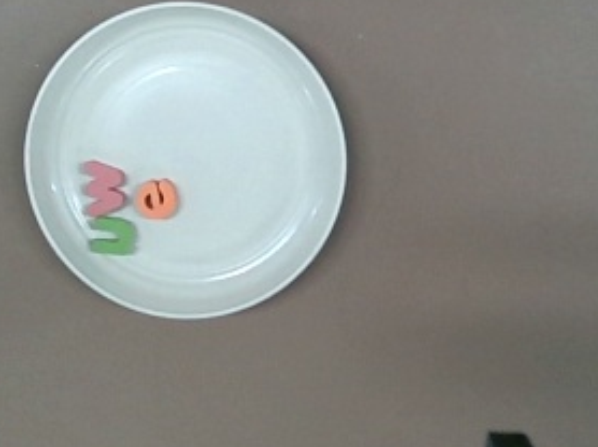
Point column 564, row 291 to point column 594, row 215, how far, in cm? Digits only.
Answer:
5.4
From where this photo was taken, how far away is point column 594, row 215, in cm? Digits only.
Answer:
54.5
Please tell me the depth of point column 411, row 33 as seen from the camera. I need it in cm. Digits only.
Answer:
51.9
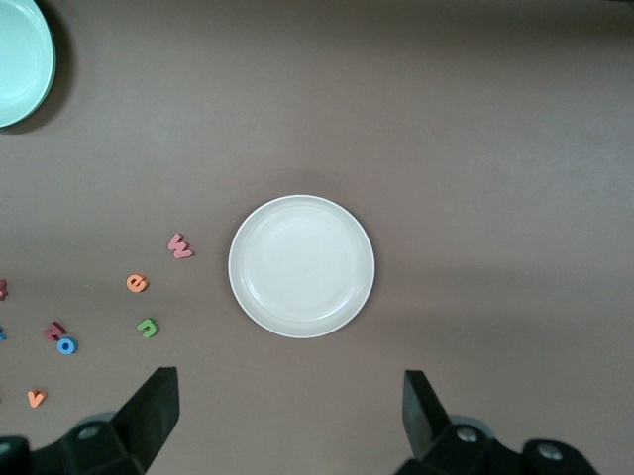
Point column 138, row 386 to point column 129, row 209, how far, in cm? Digits only.
Answer:
27.0
From where this photo was taken, how far away is point column 261, row 158, in cm? Digits only.
Answer:
52.6
Please tell me the depth of point column 204, row 292 as seen from the camera. I need it in cm. Digits only.
Answer:
55.4
